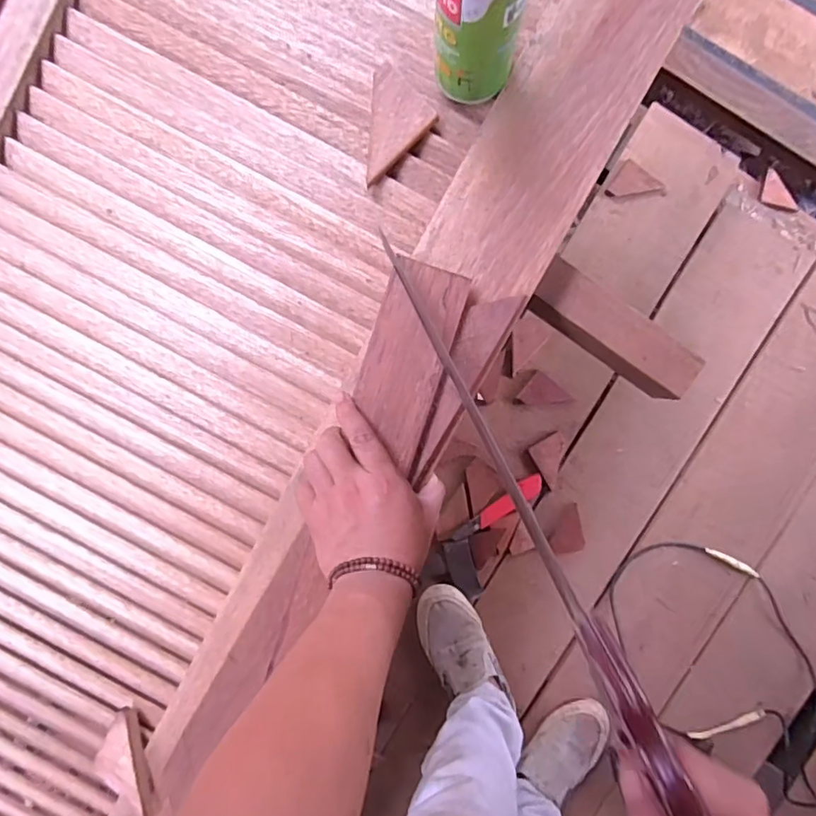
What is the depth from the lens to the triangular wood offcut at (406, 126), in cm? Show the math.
Opposite edges: (383, 65), (376, 183)
Actual size across the line of sight ≈ 10.4 cm
Size in pixels = √((383 − 376)² + (183 − 65)²) = 118 px
Focal length ≈ 550 px
Depth = focal length × actual size / size in pixels = 550 × 10.4 / 118 = 48.5 cm
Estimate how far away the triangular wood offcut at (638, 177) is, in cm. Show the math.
Opposite edges: (604, 193), (663, 184)
Actual size across the line of sight ≈ 10.3 cm
Size in pixels = √((663 − 604)² + (193 − 184)²) = 60 px
Depth = focal length × actual size / size in pixels = 550 × 10.3 / 60 = 94.4 cm
